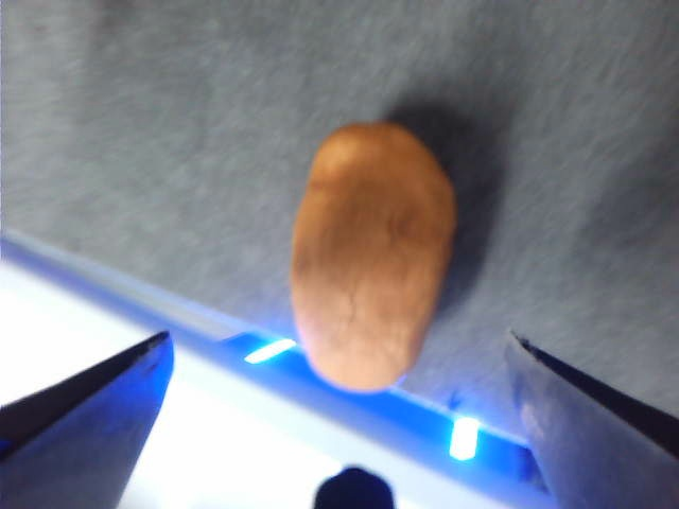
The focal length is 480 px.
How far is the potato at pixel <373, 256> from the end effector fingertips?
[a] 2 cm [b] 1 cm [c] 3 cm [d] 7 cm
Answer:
c
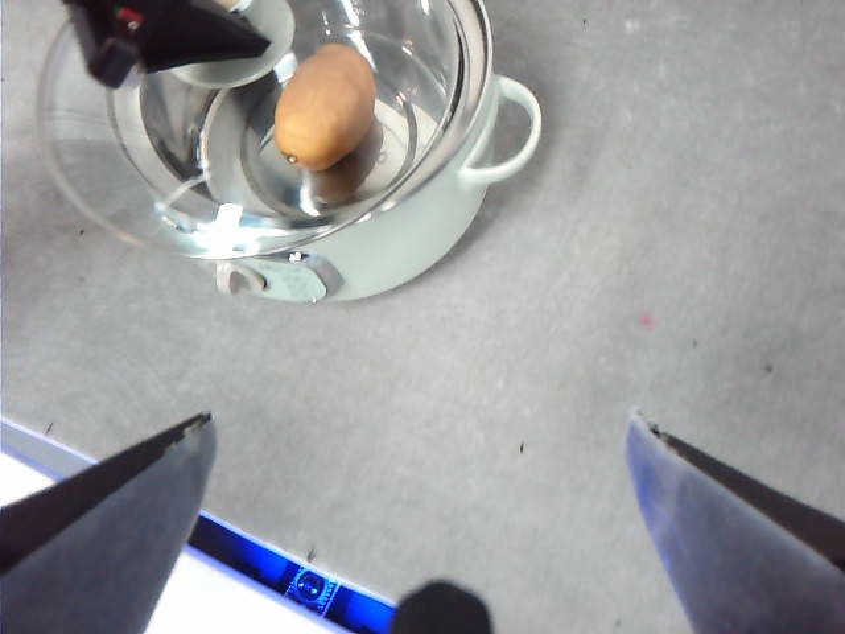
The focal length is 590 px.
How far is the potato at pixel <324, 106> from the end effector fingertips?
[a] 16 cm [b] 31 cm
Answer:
b
